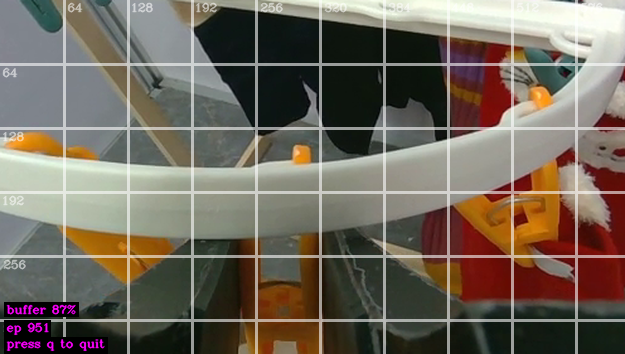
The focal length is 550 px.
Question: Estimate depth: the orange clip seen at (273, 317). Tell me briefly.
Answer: 12.7 centimeters, roughly.

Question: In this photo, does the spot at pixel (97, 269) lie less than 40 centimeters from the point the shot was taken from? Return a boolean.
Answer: False

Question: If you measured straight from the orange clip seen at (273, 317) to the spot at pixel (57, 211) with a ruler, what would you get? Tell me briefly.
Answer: Looks like 5.3 centimeters.

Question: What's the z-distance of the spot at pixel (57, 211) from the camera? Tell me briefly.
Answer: 10.6 centimeters.

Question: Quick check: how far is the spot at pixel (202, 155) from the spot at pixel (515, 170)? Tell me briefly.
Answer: Around 75.6 centimeters, point to point.

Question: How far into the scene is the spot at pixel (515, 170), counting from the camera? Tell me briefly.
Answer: Maybe 12.8 centimeters.

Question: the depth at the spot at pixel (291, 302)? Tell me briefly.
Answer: It's 12.7 centimeters away.

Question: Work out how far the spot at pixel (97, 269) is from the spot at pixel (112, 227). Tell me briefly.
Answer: Close to 72.9 centimeters.

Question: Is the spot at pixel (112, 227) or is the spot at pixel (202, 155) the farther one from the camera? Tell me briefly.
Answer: The spot at pixel (202, 155) sits farther back.

